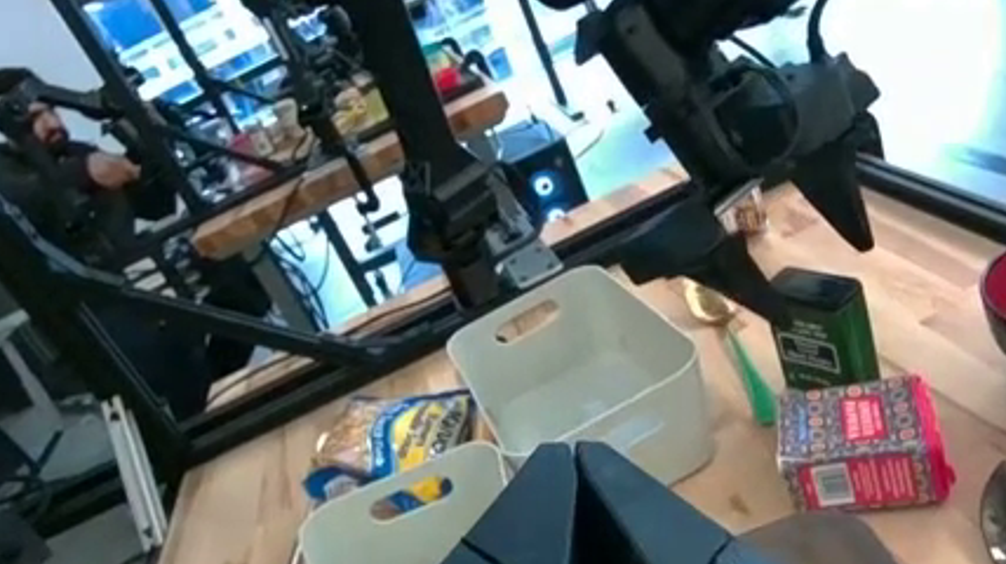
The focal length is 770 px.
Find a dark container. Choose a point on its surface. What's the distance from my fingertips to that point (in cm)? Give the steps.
Where the fingertips would meet: at (587, 487), depth ≈ 10.9 cm
Dark container: at (816, 325), depth ≈ 46.4 cm
Forward = object depth − fingertip depth = 46.4 − 10.9 = 35.5 cm
Right of the fingertips ≈ 17.4 cm
Down from the fingertips ≈ -3.7 cm
Straight-line distance = √(forward² + right² + down²) = √(35.5² + 17.4² + (-3.7)²) = 39.7 cm
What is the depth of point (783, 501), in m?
0.450
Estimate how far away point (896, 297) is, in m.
0.561
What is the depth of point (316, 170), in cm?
176.6
